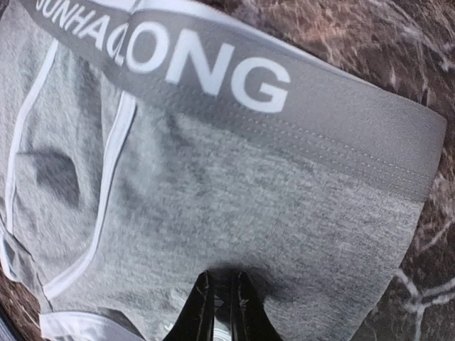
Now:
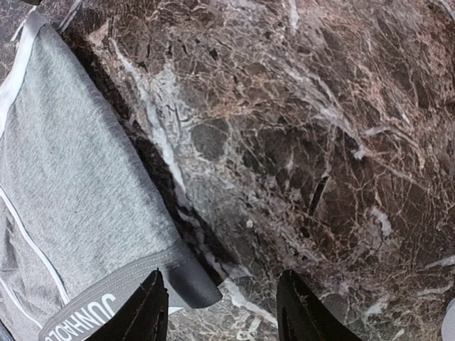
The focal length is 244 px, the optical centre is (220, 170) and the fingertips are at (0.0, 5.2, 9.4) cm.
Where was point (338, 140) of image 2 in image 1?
[425, 54]
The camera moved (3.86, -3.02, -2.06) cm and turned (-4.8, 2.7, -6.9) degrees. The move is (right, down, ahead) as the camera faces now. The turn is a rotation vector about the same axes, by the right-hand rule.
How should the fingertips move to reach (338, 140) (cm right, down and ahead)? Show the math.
Match in image 1: (425, 54)
Lens distortion: too large to triangulate
Estimated depth ≈ 8.6 cm
Right of the camera ≈ 4.5 cm
Down from the camera ≈ -1.2 cm
Offset = (right, down, depth) − fingertips = (4.5, -1.2, 8.6) − (0.0, 5.2, 9.4) = (4.5, -6.4, -0.8) cm
Between the fingers? no
